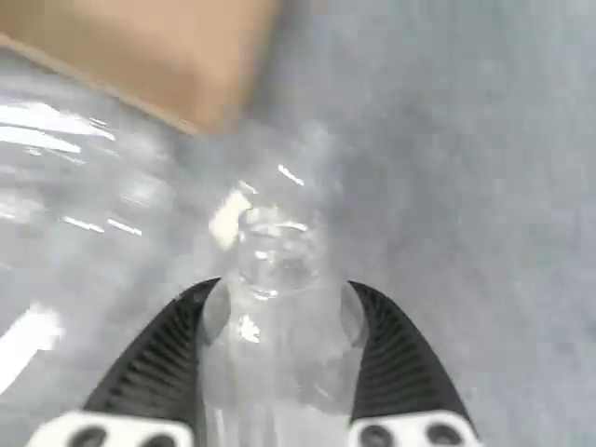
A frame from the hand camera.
Input: How far from the camera would you say the spot at pixel column 544, row 32 is in mm? Leave out the unit.
Output: 234
Input: From where this photo was taken, how far away is the spot at pixel column 150, row 291 in mm? Leave out the unit.
Output: 210
Input: Compute the depth of the spot at pixel column 415, row 222 in camera coordinates. Use mm. Leave out the unit.
Output: 226
Input: Estimate depth: the spot at pixel column 198, row 54. Use mm. Leave out the unit.
Output: 207
Input: Depth reading at the spot at pixel column 426, row 257 in mm? Leave out the unit.
Output: 230
Input: Let me know the depth of the spot at pixel column 507, row 47. Use mm. Leave out the unit.
Output: 224
Input: What's the camera's distance to the spot at pixel column 355, row 264 in mm? Leave out the unit.
Output: 224
